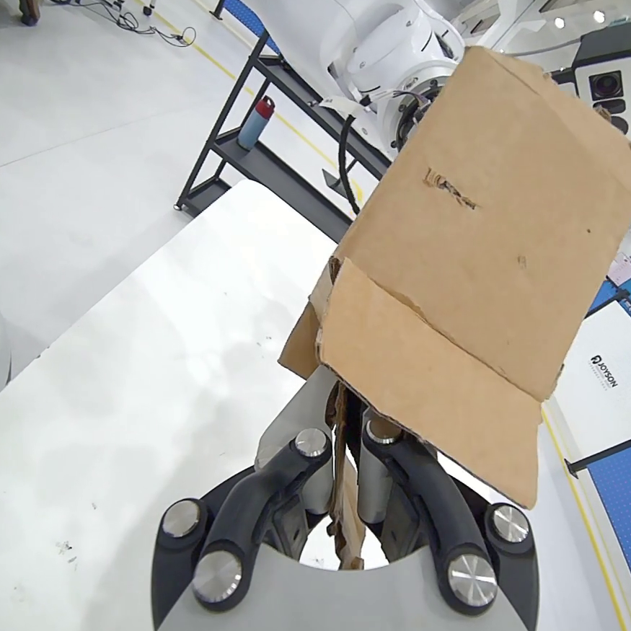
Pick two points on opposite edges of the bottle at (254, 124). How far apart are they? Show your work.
Physical size ≈ 21.9 cm
Edges: (241, 147), (270, 98)
Size in the image = √((270 - 241)² + (147 - 98)²) = 57 px
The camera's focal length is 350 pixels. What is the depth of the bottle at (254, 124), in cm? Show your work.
Distance = focal length × physical size / size in the image = 350 × 21.9 / 57 = 134.5 cm
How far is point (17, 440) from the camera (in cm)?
22.1
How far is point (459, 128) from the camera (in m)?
0.112
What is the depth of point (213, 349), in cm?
36.2
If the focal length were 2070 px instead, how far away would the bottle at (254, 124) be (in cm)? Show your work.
Distance = focal length × physical size / size in the image = 2070 × 21.9 / 57 = 795.3 cm
